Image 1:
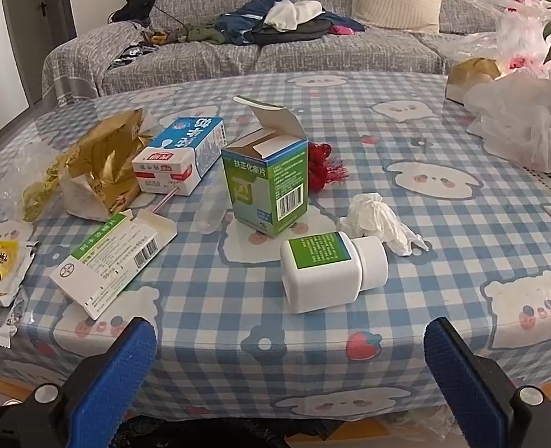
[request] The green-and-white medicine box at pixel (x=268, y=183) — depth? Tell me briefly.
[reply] Looks like 260 mm.
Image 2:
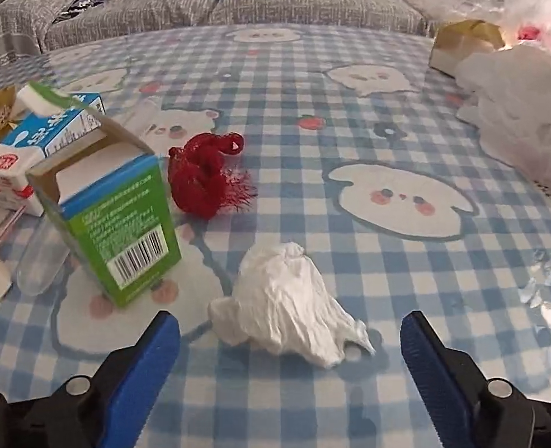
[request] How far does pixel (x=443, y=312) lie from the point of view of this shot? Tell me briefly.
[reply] The camera is 169 mm from pixel (x=443, y=312).
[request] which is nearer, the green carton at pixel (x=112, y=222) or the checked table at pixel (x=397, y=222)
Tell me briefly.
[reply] The nearer one is the green carton.
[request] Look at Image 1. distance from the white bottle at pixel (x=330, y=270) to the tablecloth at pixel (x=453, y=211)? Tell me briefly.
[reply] 171 mm or so.
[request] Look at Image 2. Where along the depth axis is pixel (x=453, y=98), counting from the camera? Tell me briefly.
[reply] It's 343 mm away.
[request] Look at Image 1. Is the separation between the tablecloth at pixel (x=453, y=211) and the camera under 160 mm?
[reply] No.
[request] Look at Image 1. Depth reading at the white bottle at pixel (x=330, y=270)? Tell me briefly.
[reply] Looks like 214 mm.
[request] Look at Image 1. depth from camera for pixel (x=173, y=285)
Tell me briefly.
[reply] About 267 mm from the camera.
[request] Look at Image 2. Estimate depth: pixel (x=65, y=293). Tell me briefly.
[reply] I'd estimate 175 mm.
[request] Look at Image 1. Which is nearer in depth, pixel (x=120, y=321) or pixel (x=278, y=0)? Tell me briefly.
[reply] I'd say pixel (x=120, y=321).
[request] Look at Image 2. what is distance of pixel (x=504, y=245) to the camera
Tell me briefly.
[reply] It's roughly 200 mm from the lens.
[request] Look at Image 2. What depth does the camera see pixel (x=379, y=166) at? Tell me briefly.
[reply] The camera is 251 mm from pixel (x=379, y=166).
